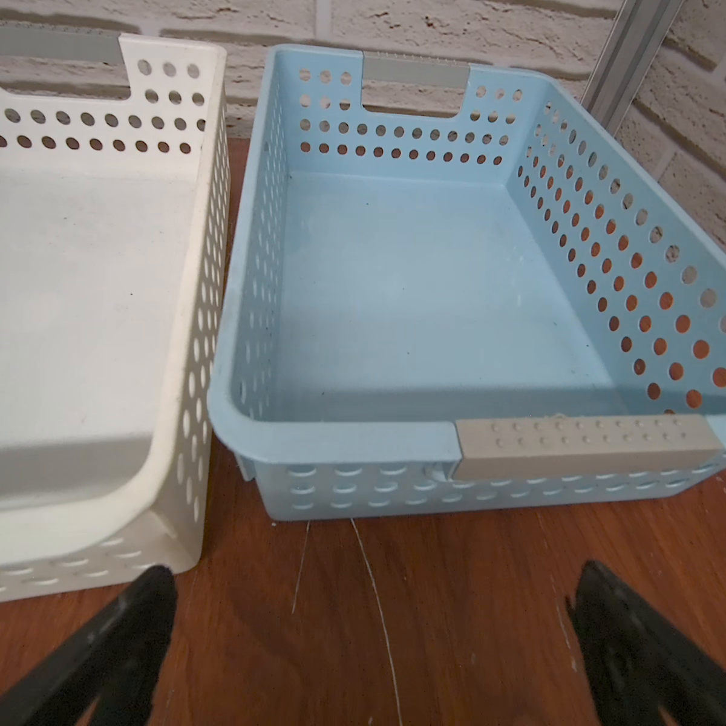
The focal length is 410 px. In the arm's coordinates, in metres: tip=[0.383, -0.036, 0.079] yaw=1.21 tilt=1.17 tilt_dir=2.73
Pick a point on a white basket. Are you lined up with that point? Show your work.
White basket: at (19, 255)
Spot straight below the gripper: (354, 637)
Offset right in the image ≈ -0.197 m
Offset up in the image ≈ 0.162 m
Image right, in the arm's axes = (cos(yaw), sin(yaw)) = (cos(1.21), sin(1.21)) = (0.353, 0.936)
Image up, in the arm's axes = (-sin(yaw), cos(yaw)) = (-0.936, 0.353)
Move = offset right × image right + offset up × image up = -0.197 × (0.353, 0.936) + 0.162 × (-0.936, 0.353) = (-0.221, -0.127) m
Target = tip + move = (0.383, -0.036) + (-0.221, -0.127) = (0.162, -0.163) m
Length of the move = √((-0.221)² + (-0.127)²) = 0.255 m
Lined up (within 0.02 m)? 0.255 ≥ 0.02, so no
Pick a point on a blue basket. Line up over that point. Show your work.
Blue basket: at (491, 326)
Spot straight below the gripper: (354, 637)
Offset right in the image ≈ 0.075 m
Offset up in the image ≈ 0.149 m
Image right, in the arm's axes = (cos(yaw), sin(yaw)) = (cos(1.21), sin(1.21)) = (0.353, 0.936)
Image up, in the arm's axes = (-sin(yaw), cos(yaw)) = (-0.936, 0.353)
Move = offset right × image right + offset up × image up = 0.075 × (0.353, 0.936) + 0.149 × (-0.936, 0.353) = (-0.113, 0.123) m
Target = tip + move = (0.383, -0.036) + (-0.113, 0.123) = (0.270, 0.087) m
Length of the move = √((-0.113)² + 0.123²) = 0.167 m
Lined up to begin with (within 0.02 m)? 0.167 ≥ 0.02, so no
